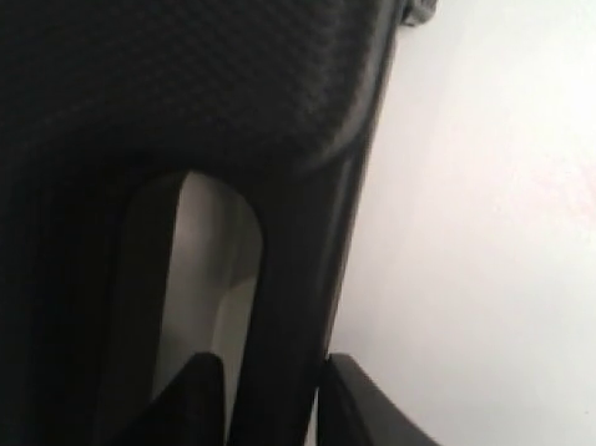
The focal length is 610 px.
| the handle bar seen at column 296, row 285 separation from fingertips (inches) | 1.3 |
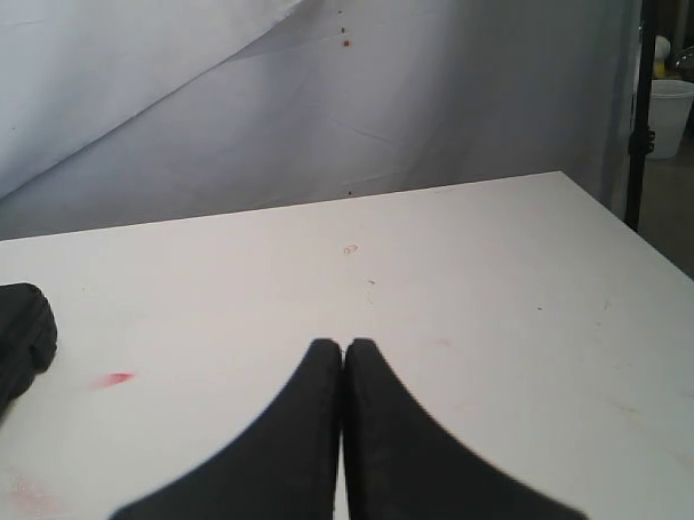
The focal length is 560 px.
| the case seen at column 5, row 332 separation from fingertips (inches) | 15.3 |
